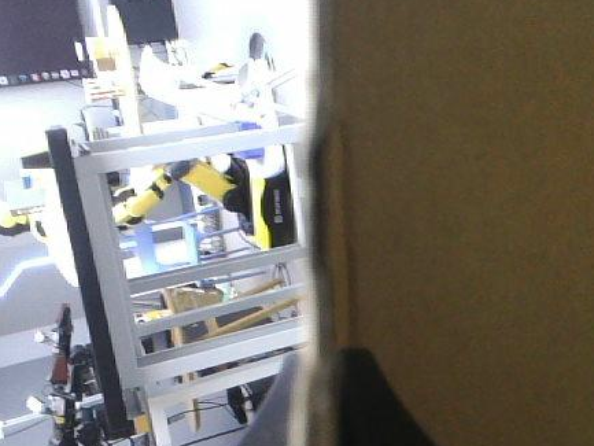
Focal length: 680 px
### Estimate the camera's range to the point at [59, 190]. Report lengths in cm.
158.8 cm

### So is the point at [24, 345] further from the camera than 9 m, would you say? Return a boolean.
false

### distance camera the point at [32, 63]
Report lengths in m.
4.680 m

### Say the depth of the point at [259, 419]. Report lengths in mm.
92 mm

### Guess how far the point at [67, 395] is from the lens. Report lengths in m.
1.842 m

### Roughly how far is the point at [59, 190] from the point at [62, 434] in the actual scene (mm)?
674 mm

